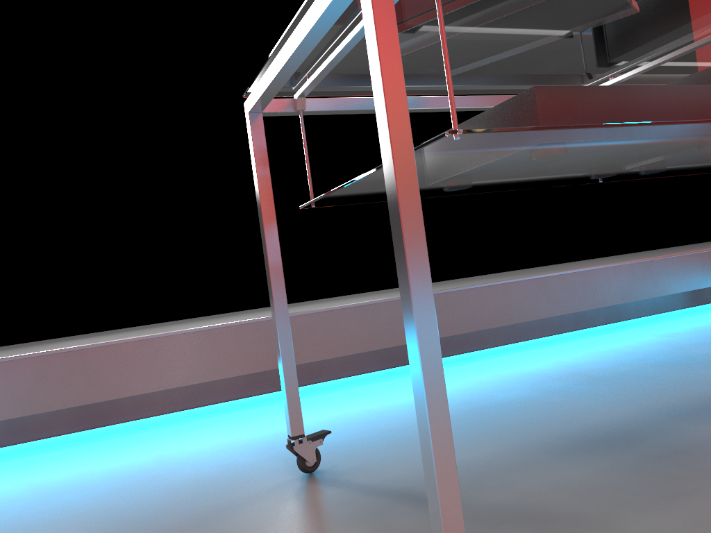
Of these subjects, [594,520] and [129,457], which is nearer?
[594,520]

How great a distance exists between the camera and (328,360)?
2060 mm

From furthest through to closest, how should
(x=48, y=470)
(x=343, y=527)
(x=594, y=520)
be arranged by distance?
(x=48, y=470) → (x=343, y=527) → (x=594, y=520)

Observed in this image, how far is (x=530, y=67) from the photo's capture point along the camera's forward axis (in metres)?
1.16

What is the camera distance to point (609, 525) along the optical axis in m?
0.75

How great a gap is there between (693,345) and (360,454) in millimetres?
1195

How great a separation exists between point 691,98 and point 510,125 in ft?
1.02

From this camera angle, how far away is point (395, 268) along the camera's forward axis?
2.84 metres

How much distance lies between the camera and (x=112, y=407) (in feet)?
5.91

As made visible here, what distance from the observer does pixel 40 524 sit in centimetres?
103

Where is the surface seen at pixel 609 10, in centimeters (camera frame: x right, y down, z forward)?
(38, -38, 92)

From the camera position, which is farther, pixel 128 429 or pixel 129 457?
pixel 128 429

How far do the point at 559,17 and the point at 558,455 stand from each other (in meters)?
0.70

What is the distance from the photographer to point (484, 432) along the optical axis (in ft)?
4.00

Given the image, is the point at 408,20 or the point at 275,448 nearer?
the point at 408,20

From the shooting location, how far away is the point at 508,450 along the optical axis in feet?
3.56

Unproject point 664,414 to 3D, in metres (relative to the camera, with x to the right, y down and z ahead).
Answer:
(0.59, 0.28, 1.17)

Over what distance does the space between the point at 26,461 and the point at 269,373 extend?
28.6 inches

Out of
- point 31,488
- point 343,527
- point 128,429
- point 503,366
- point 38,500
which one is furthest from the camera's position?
point 503,366

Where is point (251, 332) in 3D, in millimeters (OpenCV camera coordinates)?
(-300, 188, 1766)

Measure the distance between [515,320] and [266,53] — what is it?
61.1 inches

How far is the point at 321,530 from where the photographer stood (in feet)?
2.79

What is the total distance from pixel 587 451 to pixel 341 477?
0.42m
